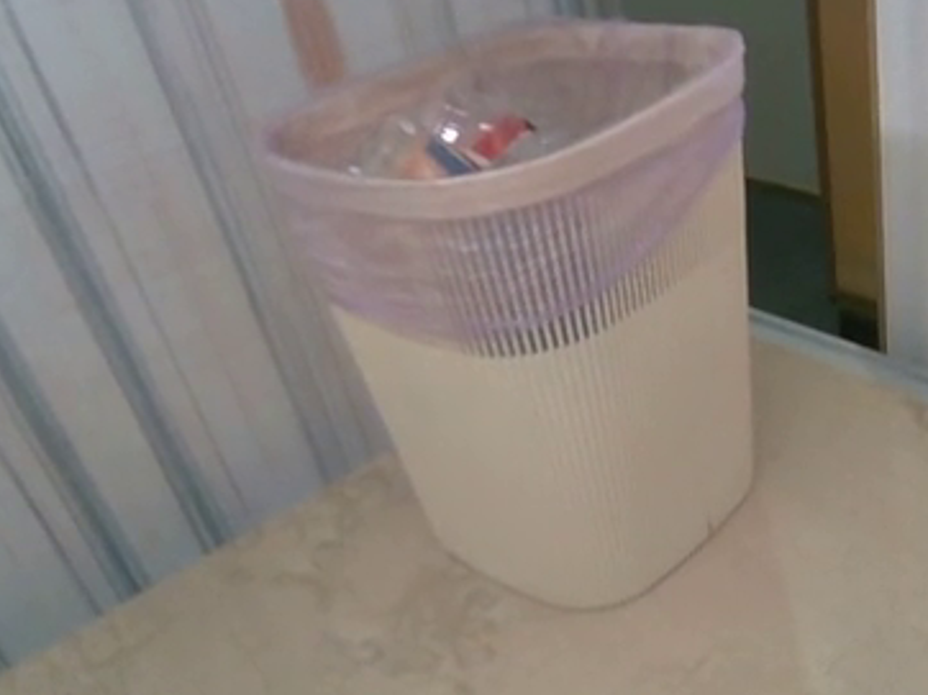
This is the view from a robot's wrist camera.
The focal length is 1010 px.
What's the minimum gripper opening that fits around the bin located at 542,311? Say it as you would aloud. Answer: two hundred forty-six millimetres
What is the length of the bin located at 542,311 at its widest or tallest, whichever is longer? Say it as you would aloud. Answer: three hundred seventy-nine millimetres
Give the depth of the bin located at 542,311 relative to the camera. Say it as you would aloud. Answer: five hundred fifteen millimetres
